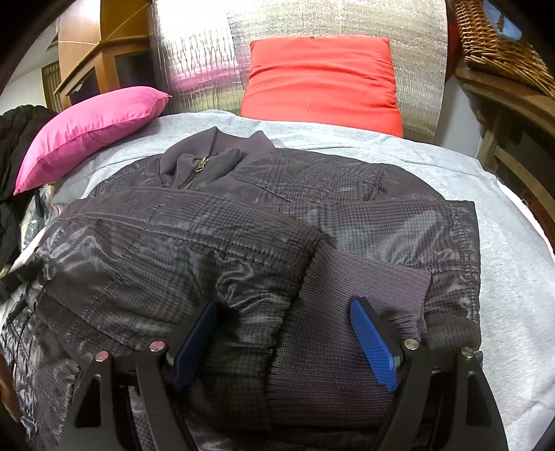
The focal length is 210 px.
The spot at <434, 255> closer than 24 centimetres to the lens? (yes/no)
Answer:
Yes.
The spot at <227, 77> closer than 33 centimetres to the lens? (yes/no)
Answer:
No.
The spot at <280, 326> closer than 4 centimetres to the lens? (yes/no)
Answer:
No.
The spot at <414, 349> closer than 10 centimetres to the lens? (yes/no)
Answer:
Yes.
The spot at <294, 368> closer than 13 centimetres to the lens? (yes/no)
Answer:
Yes.
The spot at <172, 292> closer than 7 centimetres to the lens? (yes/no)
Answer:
No.
